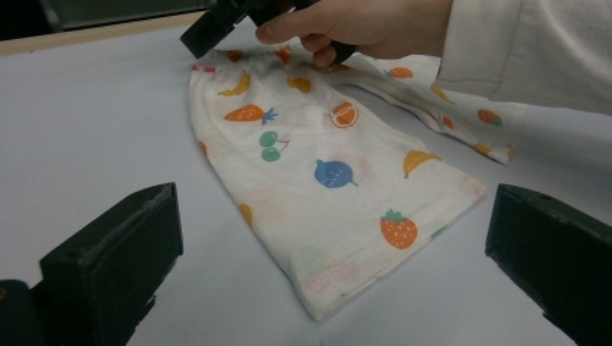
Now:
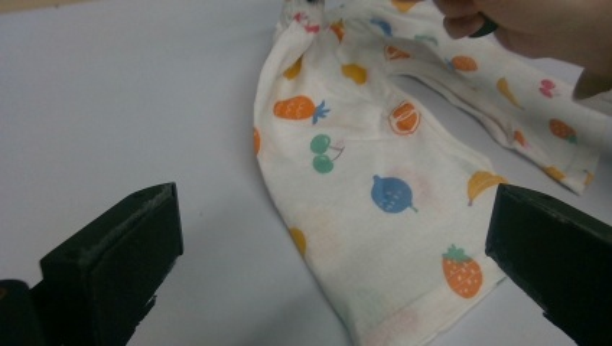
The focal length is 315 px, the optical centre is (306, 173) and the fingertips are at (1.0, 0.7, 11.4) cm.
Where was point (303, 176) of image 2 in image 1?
[252, 164]
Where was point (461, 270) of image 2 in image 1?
[397, 227]
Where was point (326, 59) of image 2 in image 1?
[273, 76]
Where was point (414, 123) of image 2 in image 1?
[353, 117]
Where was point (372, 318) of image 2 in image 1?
[313, 268]
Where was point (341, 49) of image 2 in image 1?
[286, 68]
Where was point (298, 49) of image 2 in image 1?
[245, 71]
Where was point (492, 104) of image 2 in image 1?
[424, 100]
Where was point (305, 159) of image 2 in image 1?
[254, 151]
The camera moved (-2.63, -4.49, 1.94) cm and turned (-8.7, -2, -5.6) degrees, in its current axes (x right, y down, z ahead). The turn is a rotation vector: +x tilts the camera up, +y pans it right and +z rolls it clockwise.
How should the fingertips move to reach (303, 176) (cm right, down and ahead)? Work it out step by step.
Same point in image 1: (252, 164)
Lens distortion: small
Without the rotation = (252, 164) rotated by (8.7, 2, 5.6) degrees = (266, 111)
Parallax in y = 111 - 176 = -65 px
Pixels from centre = 111 - 173 = -62 px
Depth = (focal length * move down - pixels from centre * move ahead) / parallax = (315 * (-4.49) - (-62) * 1.94) / (-65) = (-1414.35 - (-120.28)) / (-65) = -1294.07 / (-65) = 19.9 cm
Right of the camera = (x - centre x) * depth / focal length = (303 - 306) * 19.9 / 315 = -0.2 cm
Down from the camera = (y - centre y) * depth / focal length = (176 - 173) * 19.9 / 315 = 0.2 cm
From the fingertips = (right, down, depth) - fingertips = (-0.2, 0.2, 19.9) - (1.0, 0.7, 11.4) = (-1.2, -0.5, 8.5) cm
Between the fingers? no
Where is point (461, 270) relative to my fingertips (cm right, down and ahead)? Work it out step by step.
Same point in image 1: (397, 227)
Lens distortion: small
Without the rotation = (397, 227) rotated by (8.7, 2, 5.6) degrees = (404, 188)
Parallax in y = 188 - 270 = -82 px
Pixels from centre = 188 - 173 = 15 px
Depth = (focal length * move down - pixels from centre * move ahead) / parallax = (315 * (-4.49) - 15 * 1.94) / (-82) = (-1414.35 - 29.1) / (-82) = -1443.45 / (-82) = 17.6 cm
Right of the camera = (x - centre x) * depth / focal length = (461 - 306) * 17.6 / 315 = 8.7 cm
Down from the camera = (y - centre y) * depth / focal length = (270 - 173) * 17.6 / 315 = 5.4 cm
From the fingertips = (right, down, depth) - fingertips = (8.7, 5.4, 17.6) - (1.0, 0.7, 11.4) = (7.7, 4.7, 6.2) cm
Between the fingers? no
